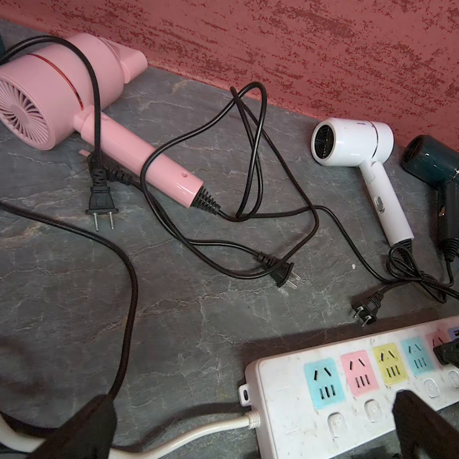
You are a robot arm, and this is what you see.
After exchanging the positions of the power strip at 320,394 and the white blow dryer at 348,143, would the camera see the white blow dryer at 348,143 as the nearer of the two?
yes

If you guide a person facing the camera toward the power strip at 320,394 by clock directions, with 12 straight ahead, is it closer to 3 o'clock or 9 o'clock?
9 o'clock

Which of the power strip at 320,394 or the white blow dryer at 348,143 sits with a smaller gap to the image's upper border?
the white blow dryer

